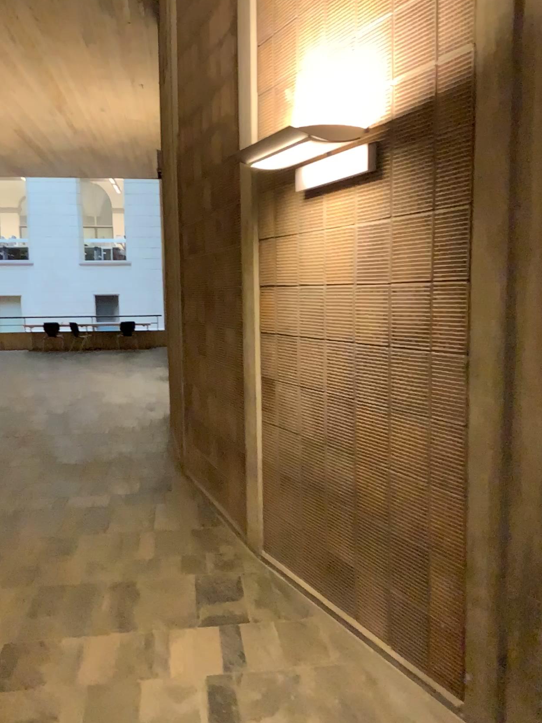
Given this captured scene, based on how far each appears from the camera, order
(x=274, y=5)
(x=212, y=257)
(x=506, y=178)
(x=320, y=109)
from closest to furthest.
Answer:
(x=506, y=178) → (x=320, y=109) → (x=274, y=5) → (x=212, y=257)

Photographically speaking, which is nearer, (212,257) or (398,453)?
(398,453)

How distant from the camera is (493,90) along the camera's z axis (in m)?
2.19

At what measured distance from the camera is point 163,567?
386cm

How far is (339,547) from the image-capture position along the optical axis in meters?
3.22

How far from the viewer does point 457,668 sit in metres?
2.52

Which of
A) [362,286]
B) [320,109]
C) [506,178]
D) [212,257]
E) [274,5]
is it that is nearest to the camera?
[506,178]

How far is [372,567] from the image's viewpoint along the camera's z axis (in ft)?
9.78

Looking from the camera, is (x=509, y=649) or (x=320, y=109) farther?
(x=320, y=109)

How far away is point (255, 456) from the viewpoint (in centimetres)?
408

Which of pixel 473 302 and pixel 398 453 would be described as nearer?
pixel 473 302

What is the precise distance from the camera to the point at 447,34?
239 centimetres

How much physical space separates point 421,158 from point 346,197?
50cm

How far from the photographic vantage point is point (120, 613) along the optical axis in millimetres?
3304

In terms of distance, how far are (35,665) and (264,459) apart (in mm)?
1603

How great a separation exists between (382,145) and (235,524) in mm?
2682

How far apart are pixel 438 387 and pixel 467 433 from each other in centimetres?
23

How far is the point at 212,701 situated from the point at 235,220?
8.63 feet

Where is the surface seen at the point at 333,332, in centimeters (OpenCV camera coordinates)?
(28, -13, 316)

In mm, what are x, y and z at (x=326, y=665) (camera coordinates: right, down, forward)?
(228, 1242, 2833)

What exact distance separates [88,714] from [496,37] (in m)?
2.69

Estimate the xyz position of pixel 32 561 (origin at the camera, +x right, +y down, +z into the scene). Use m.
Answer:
(-1.36, 1.14, 3.95)

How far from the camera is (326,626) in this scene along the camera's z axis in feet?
10.4
